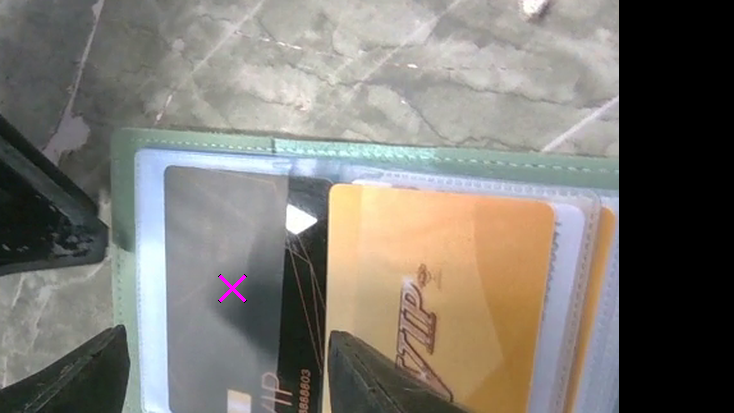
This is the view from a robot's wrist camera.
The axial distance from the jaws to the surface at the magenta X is 1.2 inches.
